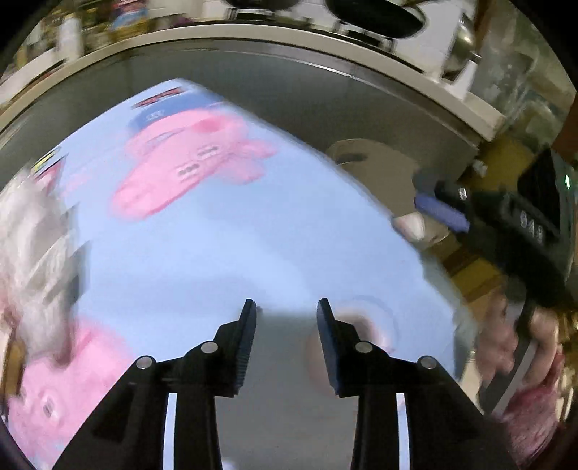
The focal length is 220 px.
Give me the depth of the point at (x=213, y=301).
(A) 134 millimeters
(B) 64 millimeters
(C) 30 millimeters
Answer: A
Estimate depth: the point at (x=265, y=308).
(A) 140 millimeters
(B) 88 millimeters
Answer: A
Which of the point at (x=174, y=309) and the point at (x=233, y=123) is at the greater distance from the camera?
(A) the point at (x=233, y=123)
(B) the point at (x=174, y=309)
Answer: A
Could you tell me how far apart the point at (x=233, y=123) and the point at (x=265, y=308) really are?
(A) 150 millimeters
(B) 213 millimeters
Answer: B
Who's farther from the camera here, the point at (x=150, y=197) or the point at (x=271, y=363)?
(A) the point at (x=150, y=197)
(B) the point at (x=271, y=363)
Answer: A
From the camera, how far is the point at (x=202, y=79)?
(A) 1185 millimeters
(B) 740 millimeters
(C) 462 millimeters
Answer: C
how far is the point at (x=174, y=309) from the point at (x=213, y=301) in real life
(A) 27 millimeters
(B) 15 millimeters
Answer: A
